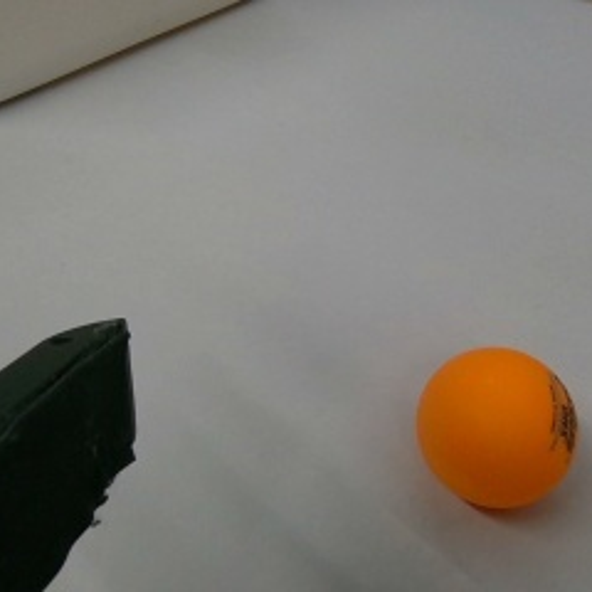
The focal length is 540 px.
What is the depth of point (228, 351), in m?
0.180
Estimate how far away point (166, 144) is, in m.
0.264
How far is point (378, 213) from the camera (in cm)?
22.3
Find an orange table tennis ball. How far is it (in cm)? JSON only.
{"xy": [494, 413], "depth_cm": 12.6}
